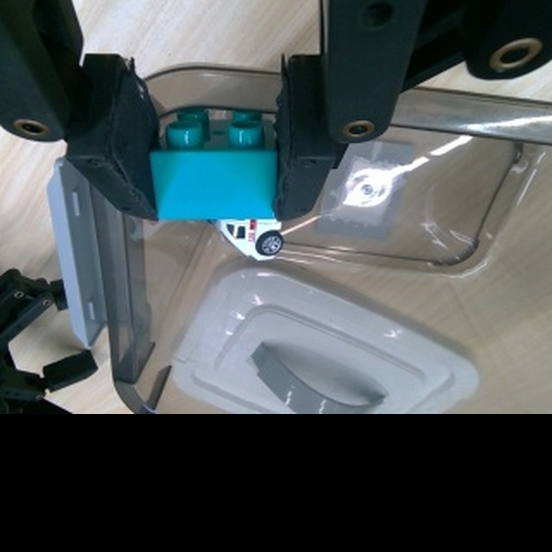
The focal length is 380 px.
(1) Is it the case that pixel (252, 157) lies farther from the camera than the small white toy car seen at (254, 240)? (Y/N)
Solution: N
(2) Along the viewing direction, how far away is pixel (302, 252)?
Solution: around 0.275 meters
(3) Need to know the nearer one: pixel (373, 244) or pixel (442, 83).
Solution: pixel (442, 83)
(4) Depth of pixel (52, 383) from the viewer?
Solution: around 0.296 meters
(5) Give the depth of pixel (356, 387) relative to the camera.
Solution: around 0.332 meters
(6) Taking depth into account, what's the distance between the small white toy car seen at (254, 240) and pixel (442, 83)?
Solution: around 0.140 meters
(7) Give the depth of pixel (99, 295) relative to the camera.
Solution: around 0.160 meters
